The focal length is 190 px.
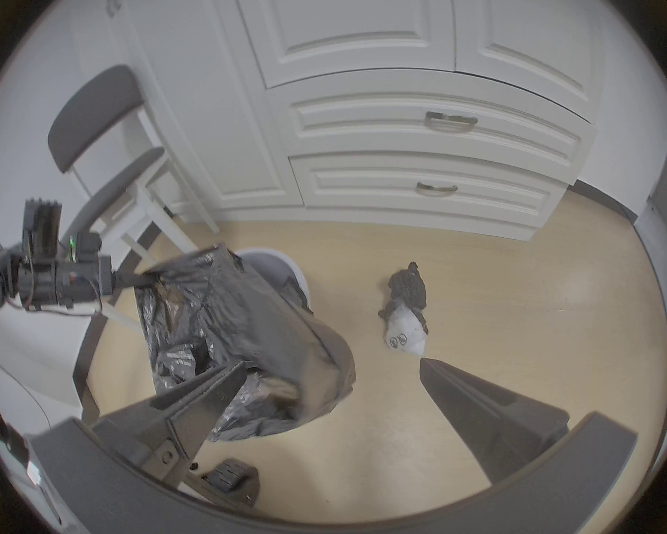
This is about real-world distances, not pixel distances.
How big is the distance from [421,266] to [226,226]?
0.81 metres

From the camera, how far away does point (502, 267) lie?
0.46 meters

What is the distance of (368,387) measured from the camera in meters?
0.36

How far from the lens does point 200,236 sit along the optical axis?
2.562ft

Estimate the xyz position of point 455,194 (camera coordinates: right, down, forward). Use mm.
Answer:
(333, -198, 446)

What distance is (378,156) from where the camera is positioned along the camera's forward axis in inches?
16.57

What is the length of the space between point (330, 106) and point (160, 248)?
107.1 centimetres

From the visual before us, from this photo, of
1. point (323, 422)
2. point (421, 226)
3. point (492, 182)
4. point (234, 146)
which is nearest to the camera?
point (323, 422)

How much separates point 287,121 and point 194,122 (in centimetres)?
31.6

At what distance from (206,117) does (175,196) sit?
19.78 inches

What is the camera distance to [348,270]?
1.788 ft

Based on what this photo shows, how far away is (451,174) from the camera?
407 mm

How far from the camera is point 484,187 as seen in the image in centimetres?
39.7

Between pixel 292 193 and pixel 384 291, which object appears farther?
pixel 292 193

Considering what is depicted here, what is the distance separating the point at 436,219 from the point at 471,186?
153 mm

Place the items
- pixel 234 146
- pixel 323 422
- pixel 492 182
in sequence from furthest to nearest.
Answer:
pixel 234 146, pixel 492 182, pixel 323 422

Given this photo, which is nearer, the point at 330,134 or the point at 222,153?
the point at 330,134

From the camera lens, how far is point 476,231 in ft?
1.75

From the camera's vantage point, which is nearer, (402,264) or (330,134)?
(330,134)

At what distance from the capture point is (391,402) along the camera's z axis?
1.106 feet

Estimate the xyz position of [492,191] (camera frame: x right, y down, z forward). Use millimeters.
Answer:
(426, -202, 397)

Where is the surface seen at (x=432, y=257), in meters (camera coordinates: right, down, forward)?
(0.291, -0.029, 0.524)

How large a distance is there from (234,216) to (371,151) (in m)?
0.63
